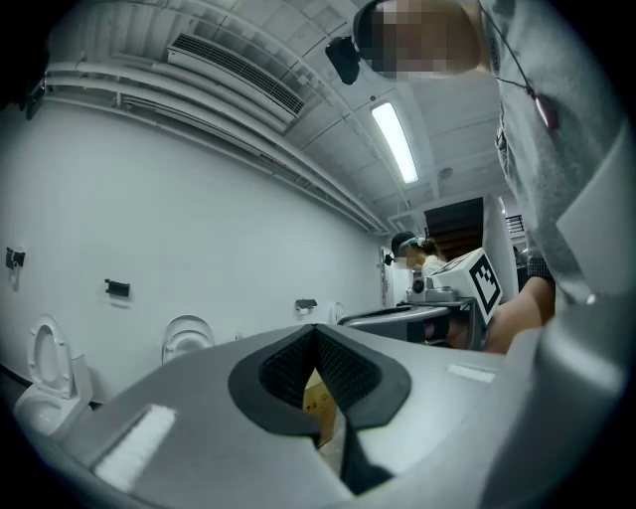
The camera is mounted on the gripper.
The depth at the surface at (393, 217) is 8.9 ft.
Looking at the surface at (402, 273) and the surface at (320, 234), what sits nearer the lens is the surface at (320, 234).
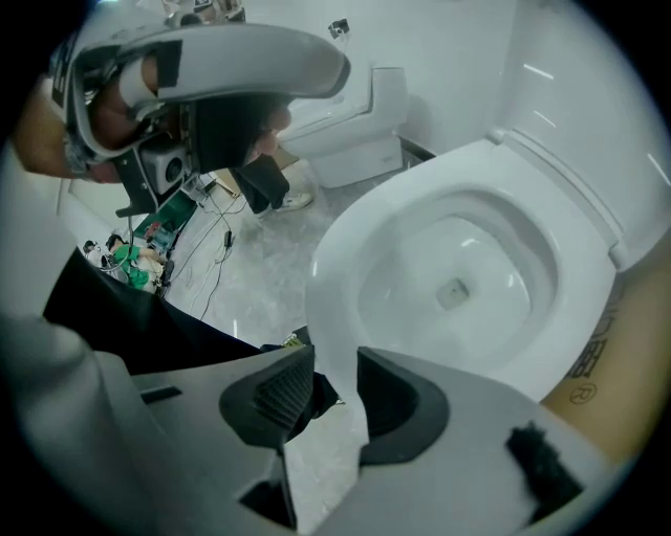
The depth at the surface at (441, 209) is 0.8 ft.
Looking at the surface at (285, 156) and the surface at (283, 218), what sits nearer the lens is the surface at (283, 218).
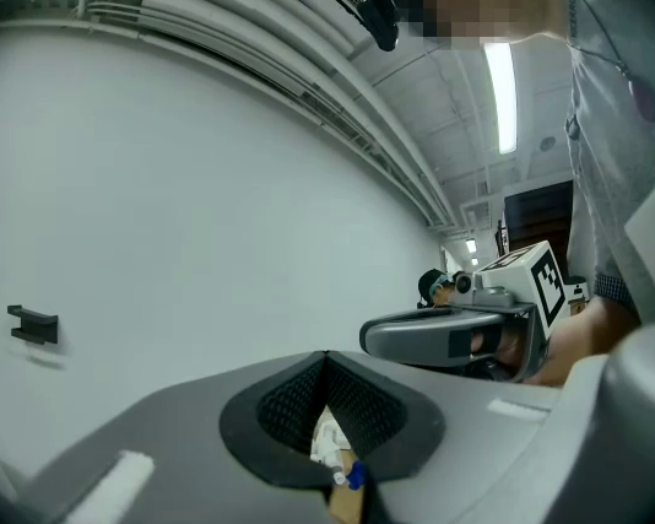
The depth at the surface at (313, 230) is 3.5 ft.
Looking at the surface at (348, 209) and the surface at (471, 209), what sits nearer the lens is the surface at (348, 209).
